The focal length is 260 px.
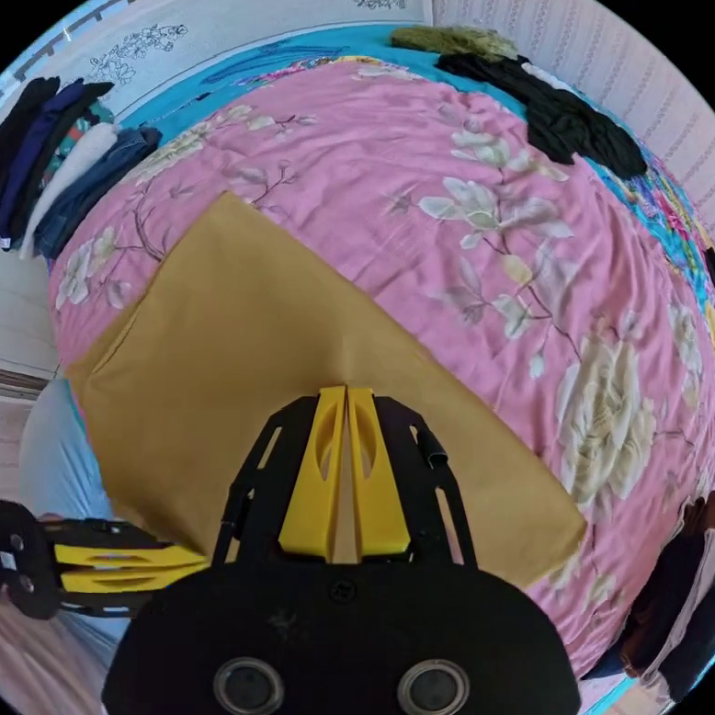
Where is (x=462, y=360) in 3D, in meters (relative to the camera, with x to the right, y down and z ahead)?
(0.081, 0.001, 0.190)

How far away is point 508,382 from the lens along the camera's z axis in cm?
18.7

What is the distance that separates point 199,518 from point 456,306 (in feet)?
0.886

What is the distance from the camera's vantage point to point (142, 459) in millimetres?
165

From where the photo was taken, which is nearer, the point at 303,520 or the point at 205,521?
the point at 303,520

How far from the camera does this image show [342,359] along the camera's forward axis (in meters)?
0.179

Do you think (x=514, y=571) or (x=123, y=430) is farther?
(x=123, y=430)

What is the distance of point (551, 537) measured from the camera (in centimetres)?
14.0

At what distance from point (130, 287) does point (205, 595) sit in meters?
0.300

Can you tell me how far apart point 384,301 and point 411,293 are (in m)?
0.023

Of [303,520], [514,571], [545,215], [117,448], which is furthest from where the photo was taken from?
[545,215]

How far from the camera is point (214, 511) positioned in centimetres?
15.8

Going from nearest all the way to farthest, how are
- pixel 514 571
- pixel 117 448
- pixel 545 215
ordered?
pixel 514 571
pixel 117 448
pixel 545 215

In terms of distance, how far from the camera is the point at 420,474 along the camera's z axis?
73 mm

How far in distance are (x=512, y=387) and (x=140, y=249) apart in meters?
0.394

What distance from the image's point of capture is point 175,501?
0.159m

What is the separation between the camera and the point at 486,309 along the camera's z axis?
0.661 feet

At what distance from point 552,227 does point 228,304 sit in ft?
1.075

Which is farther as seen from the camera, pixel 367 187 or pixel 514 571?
pixel 367 187

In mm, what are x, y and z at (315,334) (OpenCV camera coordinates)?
(-30, -17, 184)

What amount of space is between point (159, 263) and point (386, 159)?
0.847 ft

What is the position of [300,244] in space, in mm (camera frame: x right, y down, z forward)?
(-46, -94, 203)

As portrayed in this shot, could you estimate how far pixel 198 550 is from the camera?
148mm
